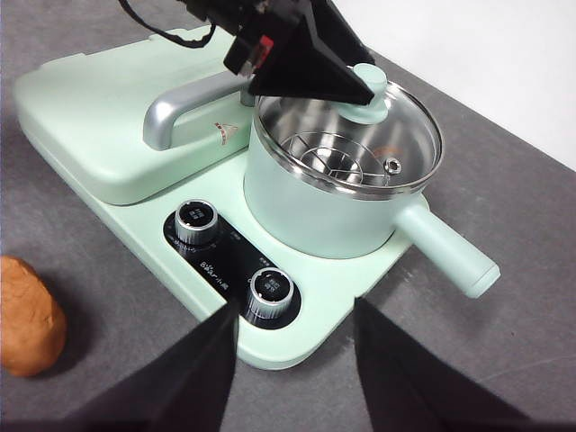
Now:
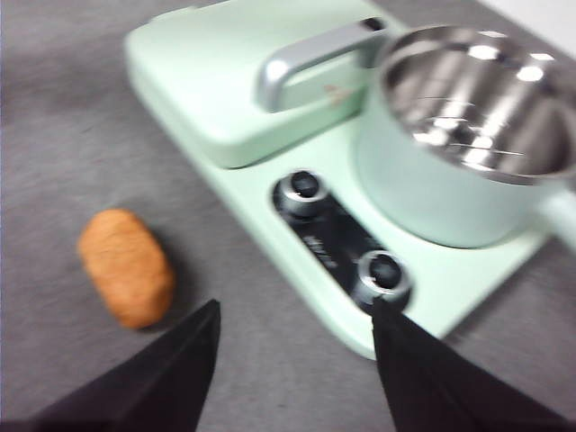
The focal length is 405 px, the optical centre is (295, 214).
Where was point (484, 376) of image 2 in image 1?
on the gripper
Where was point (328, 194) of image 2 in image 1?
[221, 222]
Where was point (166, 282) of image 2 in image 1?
[57, 325]
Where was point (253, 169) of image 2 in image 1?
[146, 204]
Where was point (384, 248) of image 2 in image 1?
[274, 266]
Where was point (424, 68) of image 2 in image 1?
[297, 106]
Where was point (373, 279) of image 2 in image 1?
[260, 294]
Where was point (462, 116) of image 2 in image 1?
[335, 145]
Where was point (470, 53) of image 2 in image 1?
hidden
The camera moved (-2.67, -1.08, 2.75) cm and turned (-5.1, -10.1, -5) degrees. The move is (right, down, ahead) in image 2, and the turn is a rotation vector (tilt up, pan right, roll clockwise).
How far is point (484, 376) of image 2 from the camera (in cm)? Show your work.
Same point in image 1: it moves with the camera, so can't triangulate
Depth ≈ 7.8 cm
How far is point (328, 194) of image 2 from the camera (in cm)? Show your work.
Same point in image 1: (221, 222)
Lens distortion: small
Without the rotation = (221, 222) rotated by (5.1, 10.1, 5) degrees = (294, 183)
Shift in x = 294 - 328 = -34 px
Pixels from centre = 294 - 295 = -1 px
Depth = (focal length × move right - pixels from centre × move ahead) / shift = (405 × (-2.67) - (-1) × 2.75) / (-34) = (-1081.35 - (-2.75)) / (-34) = -1078.6 / (-34) = 31.7 cm
